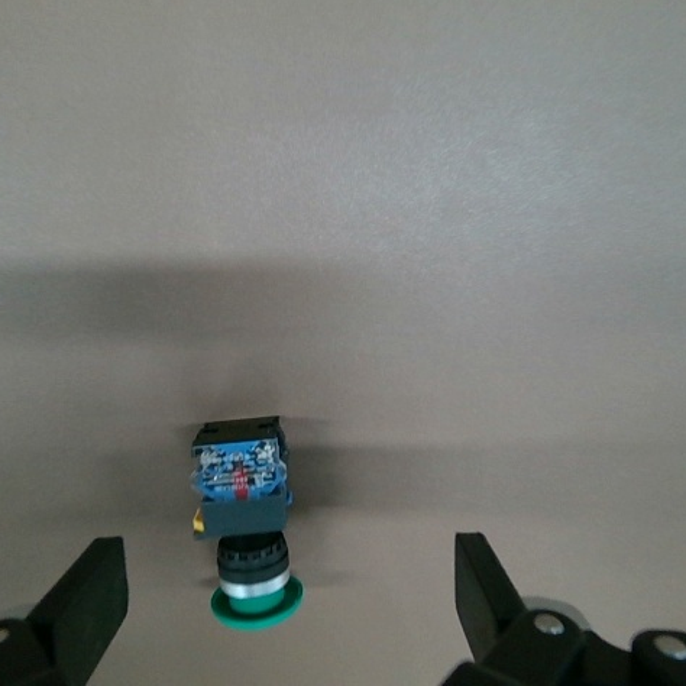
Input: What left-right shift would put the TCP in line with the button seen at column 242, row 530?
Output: 21 mm left
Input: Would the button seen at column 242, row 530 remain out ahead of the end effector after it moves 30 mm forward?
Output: yes
